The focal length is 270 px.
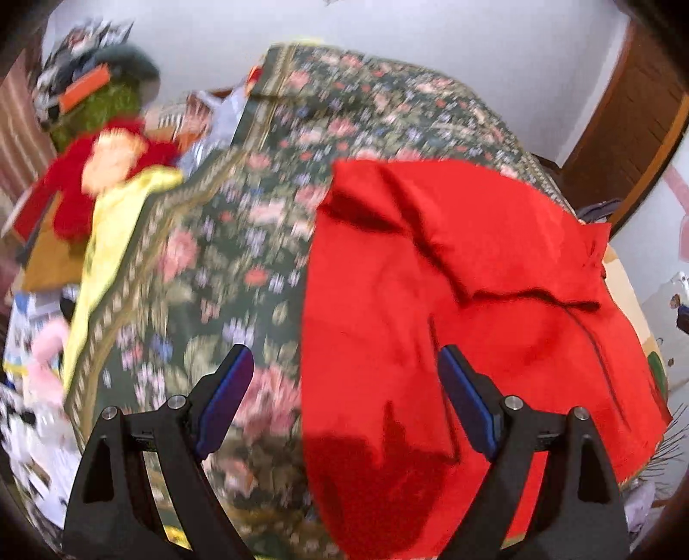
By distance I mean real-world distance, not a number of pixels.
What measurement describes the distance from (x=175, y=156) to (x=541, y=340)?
675mm

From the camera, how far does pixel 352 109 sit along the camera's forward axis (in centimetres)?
50.7

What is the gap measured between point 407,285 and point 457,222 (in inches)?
3.95

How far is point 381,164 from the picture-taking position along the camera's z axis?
0.998 feet

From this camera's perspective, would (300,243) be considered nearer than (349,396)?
No

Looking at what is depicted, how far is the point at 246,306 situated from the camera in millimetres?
228

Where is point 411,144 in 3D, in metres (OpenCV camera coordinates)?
(0.117, -0.236, 0.418)

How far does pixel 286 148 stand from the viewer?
0.476m

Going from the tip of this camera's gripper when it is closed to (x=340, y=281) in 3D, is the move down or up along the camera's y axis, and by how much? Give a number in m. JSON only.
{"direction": "up", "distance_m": 0.032}

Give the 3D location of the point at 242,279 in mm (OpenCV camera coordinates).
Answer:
(-101, 1, 248)

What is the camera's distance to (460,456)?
0.506ft

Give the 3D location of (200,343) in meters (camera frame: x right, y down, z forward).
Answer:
(-0.119, 0.054, 0.191)

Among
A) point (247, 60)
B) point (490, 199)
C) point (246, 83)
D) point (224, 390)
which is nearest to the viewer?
point (224, 390)

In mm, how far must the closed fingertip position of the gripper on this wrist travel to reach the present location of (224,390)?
67

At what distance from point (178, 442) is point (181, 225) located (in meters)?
0.259

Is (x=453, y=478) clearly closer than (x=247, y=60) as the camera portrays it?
Yes

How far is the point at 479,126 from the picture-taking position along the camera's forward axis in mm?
489

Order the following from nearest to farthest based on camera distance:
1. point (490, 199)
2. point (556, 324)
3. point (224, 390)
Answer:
1. point (224, 390)
2. point (556, 324)
3. point (490, 199)

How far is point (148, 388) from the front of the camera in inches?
6.33

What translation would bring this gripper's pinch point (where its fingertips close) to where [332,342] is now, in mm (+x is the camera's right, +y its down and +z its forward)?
(-11, 20, 91)

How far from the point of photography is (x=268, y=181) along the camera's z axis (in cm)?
40.8

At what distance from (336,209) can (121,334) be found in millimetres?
293

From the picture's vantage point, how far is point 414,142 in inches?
16.44

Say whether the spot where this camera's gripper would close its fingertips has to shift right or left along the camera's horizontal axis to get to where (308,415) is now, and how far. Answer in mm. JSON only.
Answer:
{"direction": "left", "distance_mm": 27}

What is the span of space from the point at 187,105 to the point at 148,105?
0.742m

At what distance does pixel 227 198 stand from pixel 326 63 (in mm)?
438

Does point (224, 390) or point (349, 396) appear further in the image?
point (349, 396)
